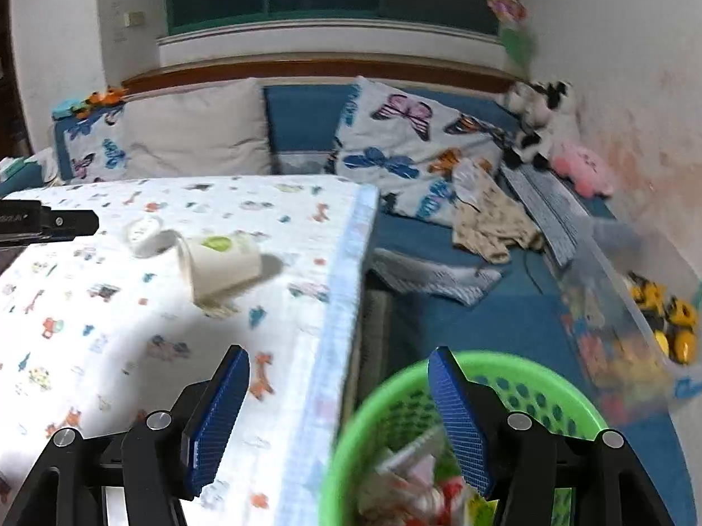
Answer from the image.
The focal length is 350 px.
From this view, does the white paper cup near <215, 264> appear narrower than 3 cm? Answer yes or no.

no

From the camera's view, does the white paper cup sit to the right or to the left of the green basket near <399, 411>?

left

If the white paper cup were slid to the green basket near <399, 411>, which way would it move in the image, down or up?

down

